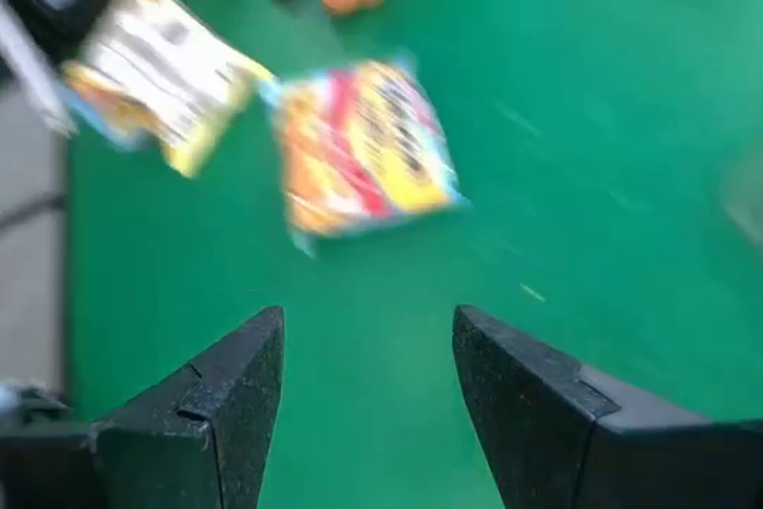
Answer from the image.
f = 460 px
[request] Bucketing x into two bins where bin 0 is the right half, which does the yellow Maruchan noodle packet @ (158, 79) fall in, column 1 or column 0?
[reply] column 1
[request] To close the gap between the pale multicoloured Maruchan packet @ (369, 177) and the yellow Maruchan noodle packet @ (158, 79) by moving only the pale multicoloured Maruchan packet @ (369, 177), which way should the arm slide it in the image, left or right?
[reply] left
